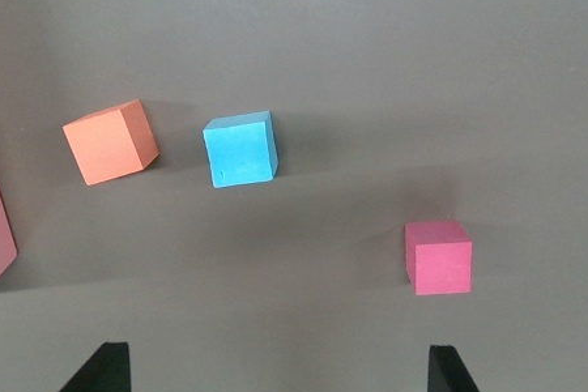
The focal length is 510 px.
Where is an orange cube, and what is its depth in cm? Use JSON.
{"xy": [110, 140], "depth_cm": 48.2}
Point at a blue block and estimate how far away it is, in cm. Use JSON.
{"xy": [238, 140], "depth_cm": 48.4}
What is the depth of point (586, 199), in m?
0.574
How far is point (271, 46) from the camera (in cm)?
52.0
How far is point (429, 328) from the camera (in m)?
0.618
